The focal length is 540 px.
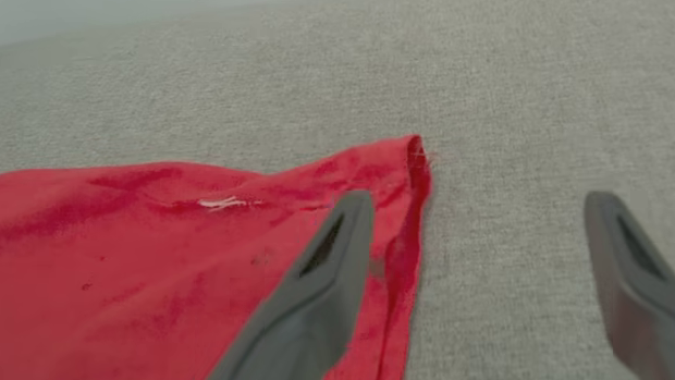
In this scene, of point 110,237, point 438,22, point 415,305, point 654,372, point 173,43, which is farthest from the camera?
point 173,43

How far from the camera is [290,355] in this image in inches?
2.98

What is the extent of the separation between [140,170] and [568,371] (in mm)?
184

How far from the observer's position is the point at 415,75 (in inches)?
10.23

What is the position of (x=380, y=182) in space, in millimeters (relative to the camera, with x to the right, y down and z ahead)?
(16, -3, 200)

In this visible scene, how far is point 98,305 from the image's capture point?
0.210 m

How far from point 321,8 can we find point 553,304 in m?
0.265

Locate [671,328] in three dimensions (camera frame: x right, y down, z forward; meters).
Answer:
(0.046, 0.020, 0.066)

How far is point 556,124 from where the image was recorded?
0.208 metres

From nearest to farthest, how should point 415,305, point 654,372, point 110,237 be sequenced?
point 654,372
point 415,305
point 110,237

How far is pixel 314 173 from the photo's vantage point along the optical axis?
8.45 inches

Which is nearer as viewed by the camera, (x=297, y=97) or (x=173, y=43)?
(x=297, y=97)

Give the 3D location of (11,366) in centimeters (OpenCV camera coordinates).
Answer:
(-10.6, 5.8, 20.5)

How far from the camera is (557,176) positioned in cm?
18.9

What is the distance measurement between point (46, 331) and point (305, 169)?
103 millimetres

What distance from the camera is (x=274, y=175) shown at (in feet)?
0.732

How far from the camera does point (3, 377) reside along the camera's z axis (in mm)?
202

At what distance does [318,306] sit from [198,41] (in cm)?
30.3

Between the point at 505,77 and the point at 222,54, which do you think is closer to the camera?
the point at 505,77

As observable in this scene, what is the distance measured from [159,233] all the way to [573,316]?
0.515 feet

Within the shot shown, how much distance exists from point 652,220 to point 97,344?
190 mm

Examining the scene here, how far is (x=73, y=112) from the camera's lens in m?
0.319

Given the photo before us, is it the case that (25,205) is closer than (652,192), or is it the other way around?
(652,192)
